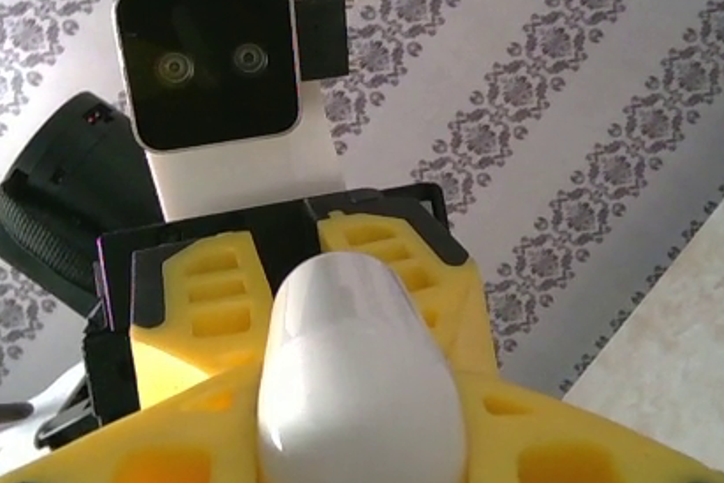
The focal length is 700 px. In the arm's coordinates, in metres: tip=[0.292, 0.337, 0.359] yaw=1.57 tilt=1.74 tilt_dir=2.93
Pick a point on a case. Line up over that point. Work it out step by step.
Case: pixel (356, 395)
Going straight down, the gripper lands: below the picture
Offset right in the picture ≈ 0.013 m
Offset up in the picture ≈ -0.026 m, ignoring height (the point only appears above the landing spot because of the viewpoint)
Picture right, in the arm's axes = (cos(yaw), sin(yaw)) = (cos(1.57), sin(1.57)) = (0.001, 1.000)
Picture up, in the arm's axes = (-sin(yaw), cos(yaw)) = (-1.000, 0.001)
Move = offset right × picture right + offset up × picture up = 0.013 × (0.001, 1.000) + (-0.026) × (-1.000, 0.001) = (0.026, 0.013) m
Target = tip + move = (0.292, 0.337) + (0.026, 0.013) = (0.318, 0.350) m
Length of the move = √(0.026² + 0.013²) = 0.029 m
Already lined up (within 0.02 m)? 0.029 ≥ 0.02, so no
